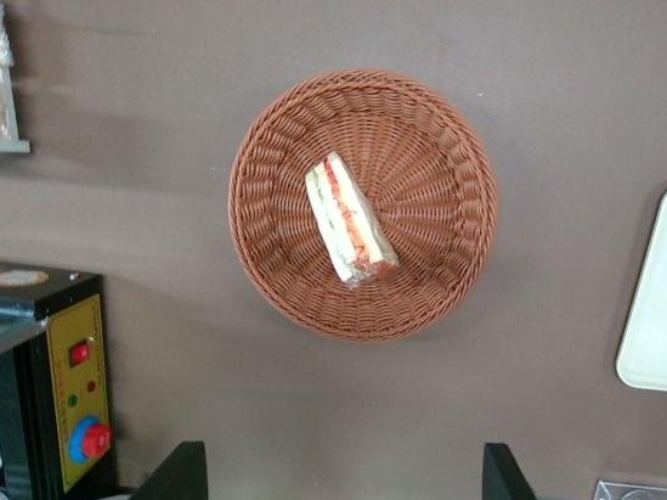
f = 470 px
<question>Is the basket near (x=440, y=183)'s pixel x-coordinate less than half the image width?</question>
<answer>No</answer>
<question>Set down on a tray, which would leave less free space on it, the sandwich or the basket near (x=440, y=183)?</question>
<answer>The basket</answer>
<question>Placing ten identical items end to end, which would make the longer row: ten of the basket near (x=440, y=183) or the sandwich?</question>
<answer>The basket</answer>
